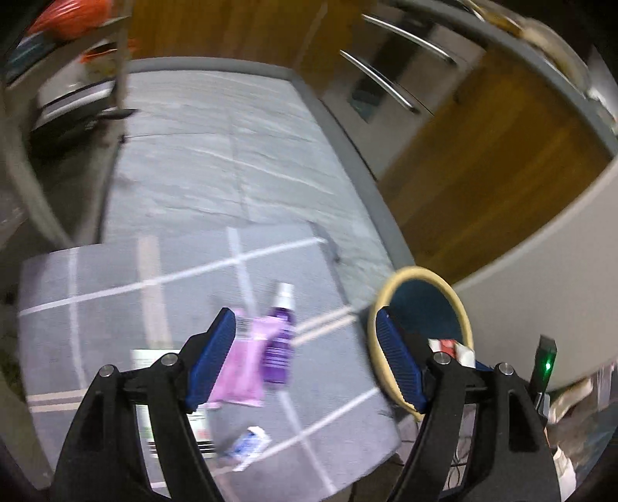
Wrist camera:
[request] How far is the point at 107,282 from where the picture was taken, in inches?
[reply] 8.7 inches
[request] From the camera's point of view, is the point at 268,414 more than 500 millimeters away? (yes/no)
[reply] no
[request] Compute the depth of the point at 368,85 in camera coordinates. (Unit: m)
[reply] 0.711 meters
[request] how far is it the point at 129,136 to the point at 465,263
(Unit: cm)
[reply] 113.8 centimeters
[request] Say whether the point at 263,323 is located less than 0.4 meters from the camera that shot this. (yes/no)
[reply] yes
